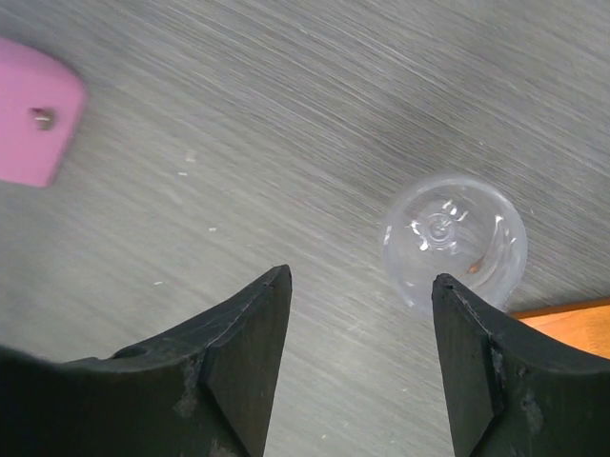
Quick check: fingertips to the pink block at x=18, y=83, along the approach axis, how far?
20.2 cm

So is the pink block at x=18, y=83 left of the fingers, or right of them?
Left

